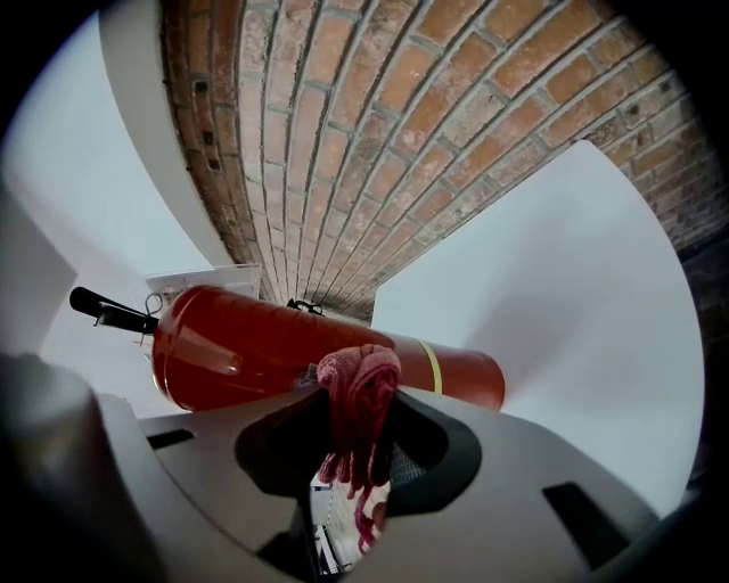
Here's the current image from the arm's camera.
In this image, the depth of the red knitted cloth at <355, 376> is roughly 9 cm.
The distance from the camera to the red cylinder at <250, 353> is 11 cm.
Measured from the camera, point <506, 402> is 18 cm away.
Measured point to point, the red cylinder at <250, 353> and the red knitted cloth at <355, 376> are 8 cm apart.
